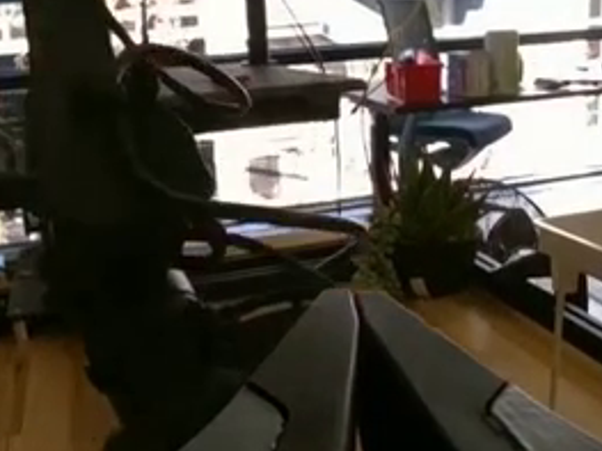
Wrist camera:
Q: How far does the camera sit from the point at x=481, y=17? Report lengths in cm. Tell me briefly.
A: Estimated at 361 centimeters.
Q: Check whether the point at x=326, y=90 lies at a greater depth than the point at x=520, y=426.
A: Yes.
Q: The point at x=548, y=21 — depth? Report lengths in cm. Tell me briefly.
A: Depth: 370 centimeters.
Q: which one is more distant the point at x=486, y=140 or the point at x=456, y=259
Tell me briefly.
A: the point at x=486, y=140
